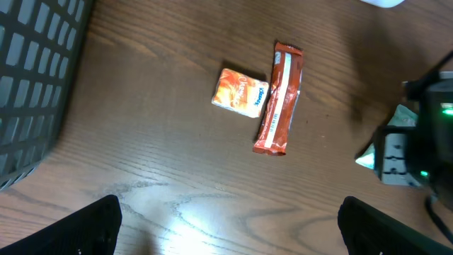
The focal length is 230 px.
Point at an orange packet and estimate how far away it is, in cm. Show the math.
Pixel: (271, 142)
Opposite edges: (269, 153), (292, 47)
Size in the image = √((292 - 269)² + (153 - 47)²) = 108 px
Physical size ≈ 17.1 cm
Depth = focal length · physical size / size in the image = 230 · 17.1 / 108 = 36.4 cm
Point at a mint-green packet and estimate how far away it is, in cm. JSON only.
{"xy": [405, 117], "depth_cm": 39.1}
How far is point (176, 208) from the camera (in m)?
0.36
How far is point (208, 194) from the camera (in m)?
0.37
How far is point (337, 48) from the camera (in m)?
0.38
